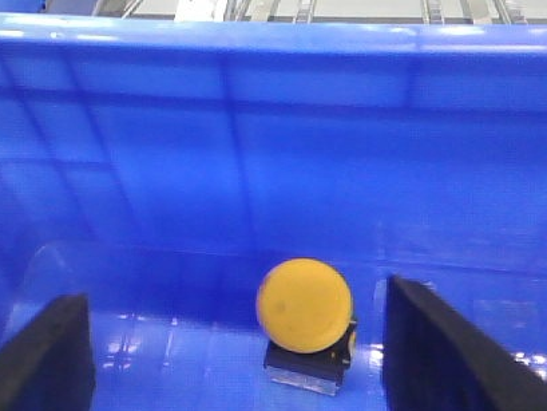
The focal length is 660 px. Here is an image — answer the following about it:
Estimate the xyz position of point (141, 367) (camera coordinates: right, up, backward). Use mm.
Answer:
(-67, -82, -337)

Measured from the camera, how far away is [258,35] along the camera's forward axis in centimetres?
24.1

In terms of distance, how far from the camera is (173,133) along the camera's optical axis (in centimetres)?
28.4

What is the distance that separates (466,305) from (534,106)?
0.433 feet

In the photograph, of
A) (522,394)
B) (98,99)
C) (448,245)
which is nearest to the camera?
(522,394)

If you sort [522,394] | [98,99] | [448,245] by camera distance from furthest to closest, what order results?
[448,245], [98,99], [522,394]

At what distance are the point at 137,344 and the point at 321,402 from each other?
0.098 m

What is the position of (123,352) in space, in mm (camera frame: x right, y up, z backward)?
(-77, -76, -342)

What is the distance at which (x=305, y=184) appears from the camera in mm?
305

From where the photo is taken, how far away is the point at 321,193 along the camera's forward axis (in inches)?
12.18

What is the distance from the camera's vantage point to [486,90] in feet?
0.804

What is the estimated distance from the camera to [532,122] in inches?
10.11

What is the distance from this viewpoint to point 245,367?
336 millimetres

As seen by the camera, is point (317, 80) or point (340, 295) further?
point (340, 295)

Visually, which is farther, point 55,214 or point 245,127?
point 55,214

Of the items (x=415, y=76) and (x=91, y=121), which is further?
(x=91, y=121)

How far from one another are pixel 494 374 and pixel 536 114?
189 mm

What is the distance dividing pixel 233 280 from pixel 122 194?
0.078m

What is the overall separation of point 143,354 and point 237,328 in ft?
0.163

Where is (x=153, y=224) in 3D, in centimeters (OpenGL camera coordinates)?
(-6.4, -1.0, -35.1)

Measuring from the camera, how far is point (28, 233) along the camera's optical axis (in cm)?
36.4

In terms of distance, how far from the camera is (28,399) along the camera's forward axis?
3.35 inches

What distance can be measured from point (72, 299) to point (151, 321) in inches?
9.77
